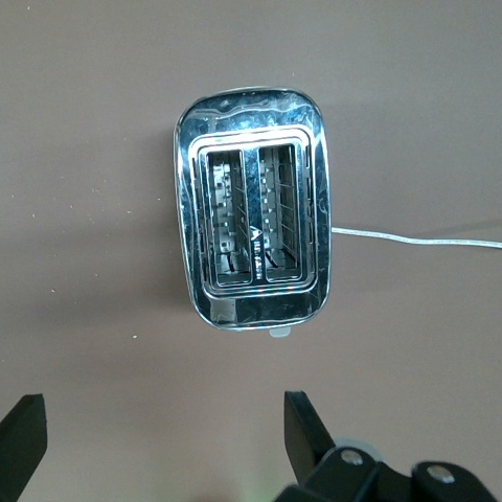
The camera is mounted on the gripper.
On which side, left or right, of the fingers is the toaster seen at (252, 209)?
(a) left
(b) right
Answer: (b) right
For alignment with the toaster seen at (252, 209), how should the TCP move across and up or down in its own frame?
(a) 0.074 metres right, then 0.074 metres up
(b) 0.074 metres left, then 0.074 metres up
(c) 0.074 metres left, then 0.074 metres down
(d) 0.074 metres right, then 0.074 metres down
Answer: (a) 0.074 metres right, then 0.074 metres up
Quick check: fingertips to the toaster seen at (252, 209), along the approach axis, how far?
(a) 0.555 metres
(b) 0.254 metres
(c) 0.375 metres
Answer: (b) 0.254 metres
